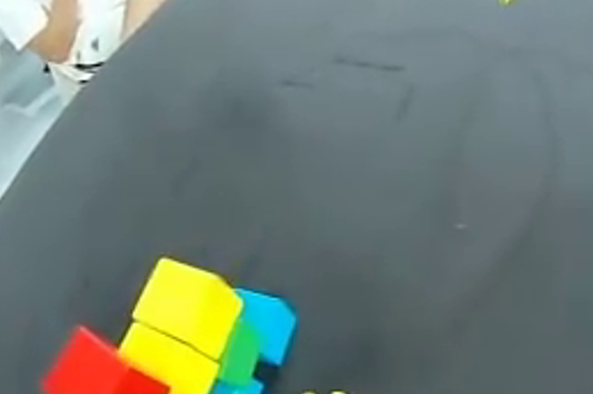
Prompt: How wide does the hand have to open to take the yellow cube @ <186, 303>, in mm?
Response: Around 40mm

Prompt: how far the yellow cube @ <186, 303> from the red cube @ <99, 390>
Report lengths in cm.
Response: Around 5.4cm

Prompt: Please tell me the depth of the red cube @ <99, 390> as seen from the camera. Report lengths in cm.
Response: Around 14.2cm

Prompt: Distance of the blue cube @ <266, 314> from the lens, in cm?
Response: Around 24.5cm

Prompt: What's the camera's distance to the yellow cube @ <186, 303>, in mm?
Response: Around 187mm

